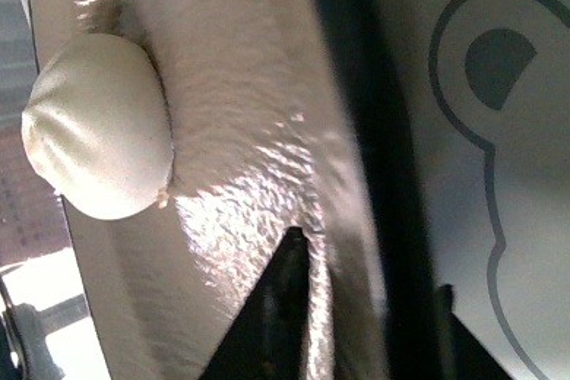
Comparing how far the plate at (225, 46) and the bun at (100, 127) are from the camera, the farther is the bun.
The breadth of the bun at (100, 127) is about 39 mm.
